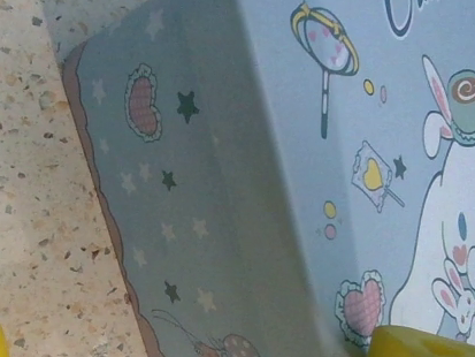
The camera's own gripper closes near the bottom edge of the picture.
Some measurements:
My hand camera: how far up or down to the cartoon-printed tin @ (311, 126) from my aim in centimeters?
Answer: Up 4.4 cm
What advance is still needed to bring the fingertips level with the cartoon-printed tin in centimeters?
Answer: 1.3 cm
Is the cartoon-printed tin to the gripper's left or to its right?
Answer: Right
